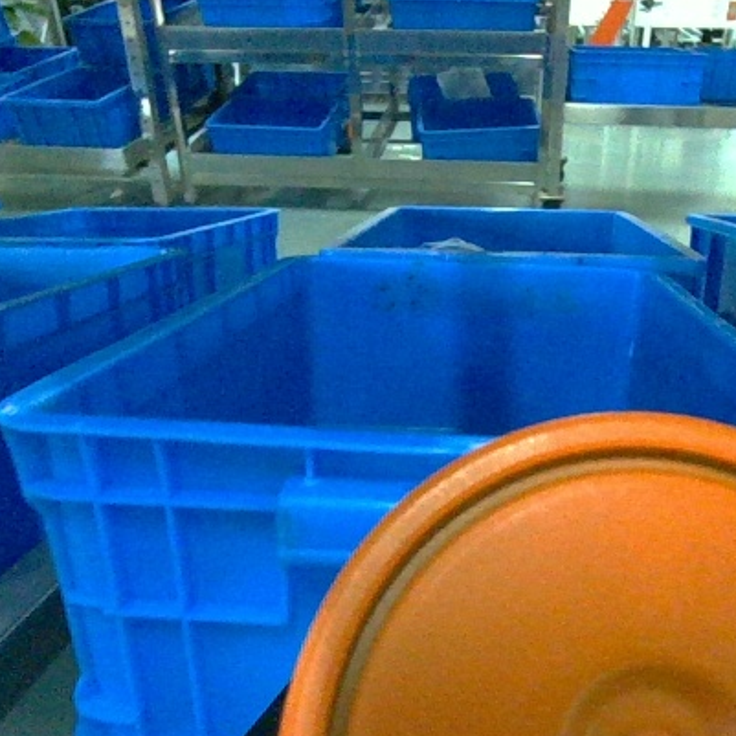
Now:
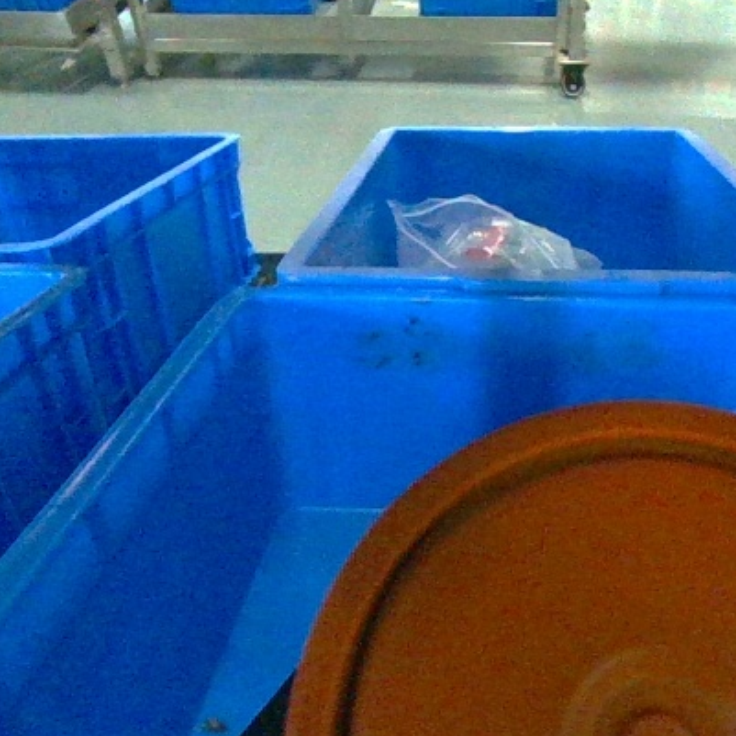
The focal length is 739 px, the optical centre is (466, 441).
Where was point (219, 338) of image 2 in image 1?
[283, 270]
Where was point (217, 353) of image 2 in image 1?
[281, 278]
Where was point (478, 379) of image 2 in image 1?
[454, 320]
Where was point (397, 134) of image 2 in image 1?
[401, 211]
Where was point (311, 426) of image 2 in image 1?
[335, 356]
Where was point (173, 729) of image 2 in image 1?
hidden
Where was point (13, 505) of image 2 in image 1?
hidden
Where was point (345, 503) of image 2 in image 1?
[356, 419]
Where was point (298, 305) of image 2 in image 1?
[333, 264]
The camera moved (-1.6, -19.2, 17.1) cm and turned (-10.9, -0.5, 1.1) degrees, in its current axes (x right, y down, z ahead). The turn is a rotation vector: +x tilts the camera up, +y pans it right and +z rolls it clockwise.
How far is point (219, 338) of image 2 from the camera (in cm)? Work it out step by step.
Match in image 1: (283, 270)
Lens distortion: small
With the camera's turn undone = (283, 270) rotated by (10.9, 0.5, -1.1) degrees = (273, 118)
Disparity in y = 118 - 338 = -220 px
Pixels from centre = 118 - 441 = -323 px
Depth = (focal length · move down - pixels from centre · move ahead) / disparity = (739 · (-19.2) - (-323) · 17.1) / (-220) = (-14188.8 - (-5523.3)) / (-220) = -8665.5 / (-220) = 39.4 cm
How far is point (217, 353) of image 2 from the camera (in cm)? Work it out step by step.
Match in image 1: (281, 278)
Lens distortion: small
With the camera's turn undone = (281, 278) rotated by (10.9, 0.5, -1.1) degrees = (272, 127)
Disparity in y = 127 - 353 = -226 px
Pixels from centre = 127 - 441 = -314 px
Depth = (focal length · move down - pixels from centre · move ahead) / disparity = (739 · (-19.2) - (-314) · 17.1) / (-226) = (-14188.8 - (-5369.4)) / (-226) = -8819.4 / (-226) = 39.0 cm
